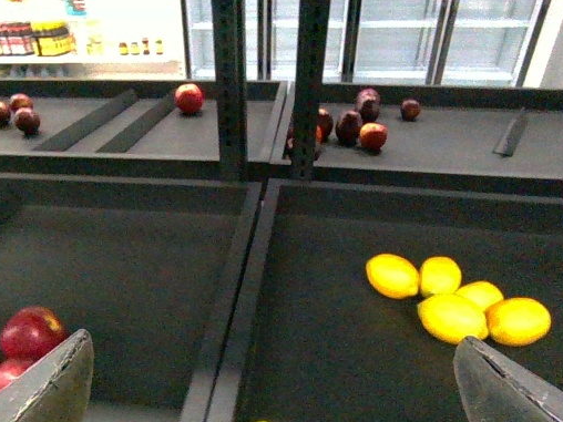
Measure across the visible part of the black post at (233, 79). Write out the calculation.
Physical size ≈ 5.3 cm
Endpoints: (215, 80), (244, 79)
Size in pixels = √((244 - 215)² + (80 - 79)²) = 29 px
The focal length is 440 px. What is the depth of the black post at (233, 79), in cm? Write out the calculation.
Depth = focal length × physical size / size in pixels = 440 × 5.3 / 29 = 80.4 cm
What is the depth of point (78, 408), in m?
0.09
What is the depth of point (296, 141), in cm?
87.7
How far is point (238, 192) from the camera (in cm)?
90.5
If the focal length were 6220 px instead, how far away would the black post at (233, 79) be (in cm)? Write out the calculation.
Depth = focal length × physical size / size in pixels = 6220 × 5.3 / 29 = 1136.8 cm
